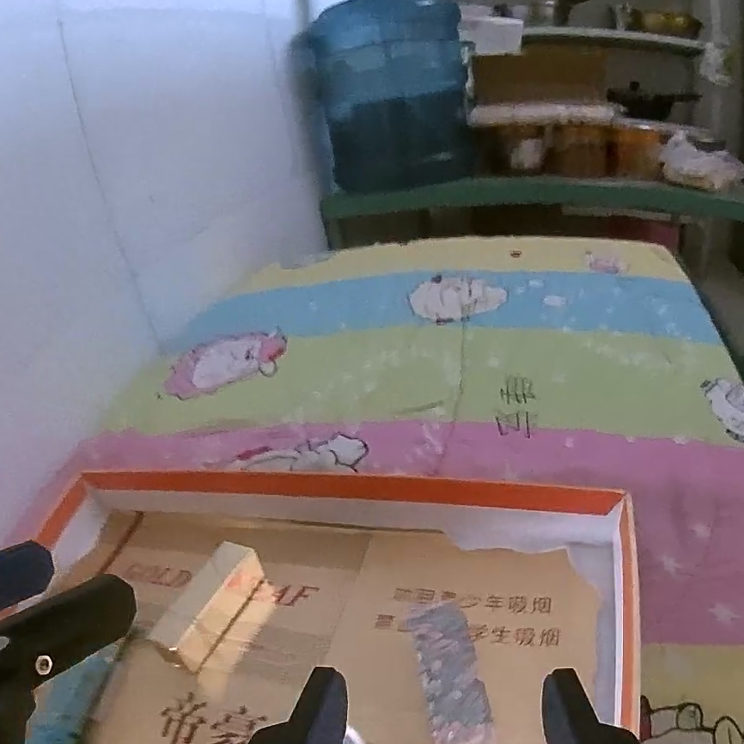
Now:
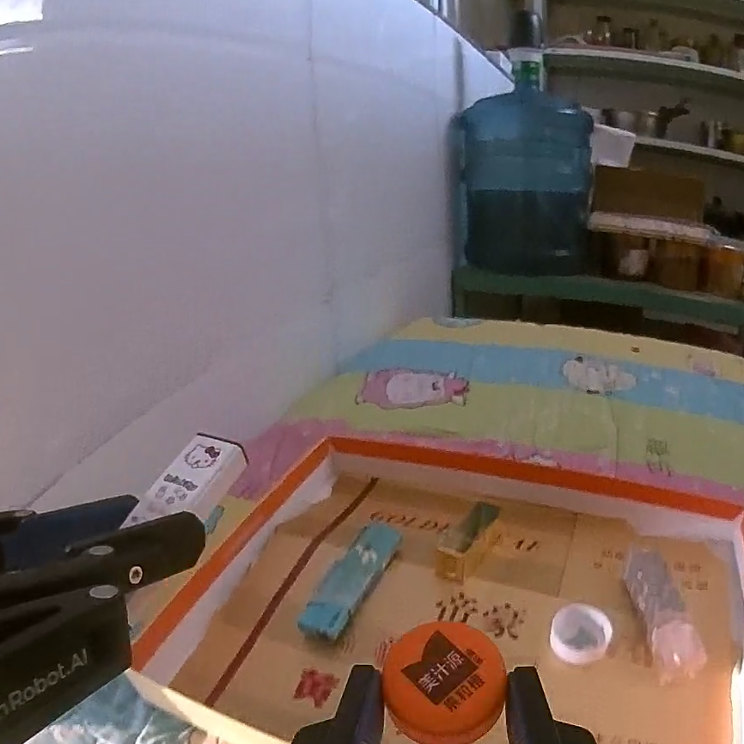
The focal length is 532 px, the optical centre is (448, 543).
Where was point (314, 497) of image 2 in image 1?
[80, 550]
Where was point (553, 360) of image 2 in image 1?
[402, 287]
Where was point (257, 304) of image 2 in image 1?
[28, 319]
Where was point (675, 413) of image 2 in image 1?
[554, 333]
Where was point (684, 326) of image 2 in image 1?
[609, 218]
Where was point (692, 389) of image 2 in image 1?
[584, 295]
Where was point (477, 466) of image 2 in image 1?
[230, 485]
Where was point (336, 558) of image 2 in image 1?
hidden
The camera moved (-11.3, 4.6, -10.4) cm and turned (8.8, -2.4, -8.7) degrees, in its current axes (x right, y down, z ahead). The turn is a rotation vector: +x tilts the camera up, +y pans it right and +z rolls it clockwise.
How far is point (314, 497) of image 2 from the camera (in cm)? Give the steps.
In image 1: (80, 550)
Lens distortion: too large to triangulate
Depth ~ 36.6 cm
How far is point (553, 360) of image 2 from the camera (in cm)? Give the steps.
In image 1: (402, 287)
Lens distortion: too large to triangulate
Depth ~ 58.0 cm
